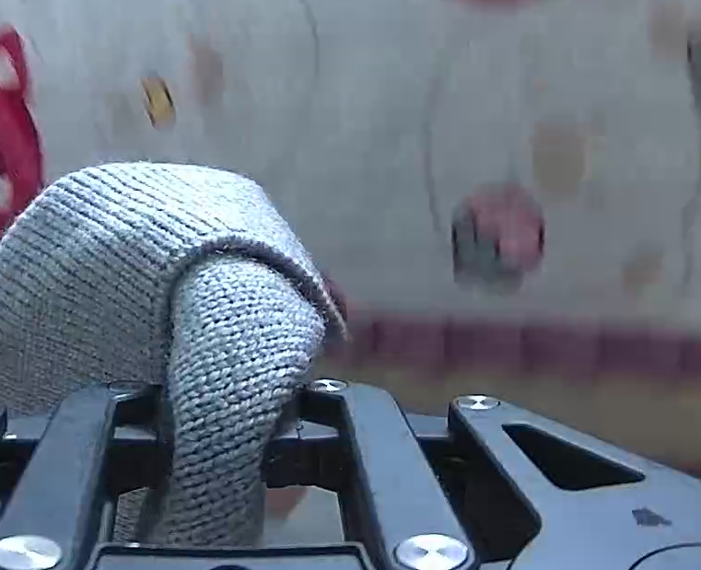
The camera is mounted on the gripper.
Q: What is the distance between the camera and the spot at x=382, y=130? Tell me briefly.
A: The range from the camera to the spot at x=382, y=130 is 44.3 centimeters.
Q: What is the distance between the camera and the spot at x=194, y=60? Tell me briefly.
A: The range from the camera to the spot at x=194, y=60 is 47.3 centimeters.
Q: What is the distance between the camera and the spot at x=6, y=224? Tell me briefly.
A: The range from the camera to the spot at x=6, y=224 is 65.4 centimeters.
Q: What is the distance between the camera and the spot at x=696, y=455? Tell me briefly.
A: The range from the camera to the spot at x=696, y=455 is 45.8 centimeters.
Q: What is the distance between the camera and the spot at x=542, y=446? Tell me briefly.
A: The range from the camera to the spot at x=542, y=446 is 8.8 centimeters.
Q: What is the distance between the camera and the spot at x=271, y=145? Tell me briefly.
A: The range from the camera to the spot at x=271, y=145 is 48.2 centimeters.
